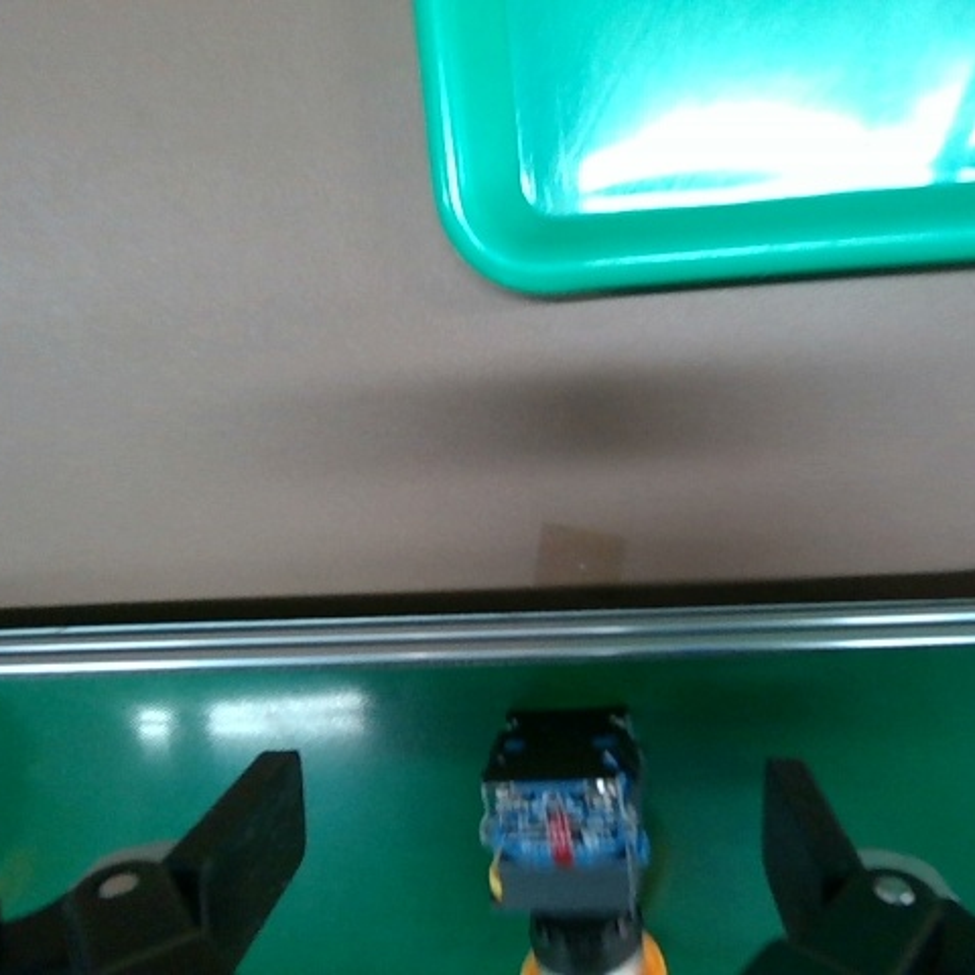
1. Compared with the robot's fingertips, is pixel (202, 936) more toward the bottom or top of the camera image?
Bottom
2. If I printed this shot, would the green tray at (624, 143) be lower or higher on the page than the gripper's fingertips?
Higher
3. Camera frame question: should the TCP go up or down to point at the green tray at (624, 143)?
Up
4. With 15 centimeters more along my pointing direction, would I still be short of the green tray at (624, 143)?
No
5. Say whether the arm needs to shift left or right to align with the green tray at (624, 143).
Right
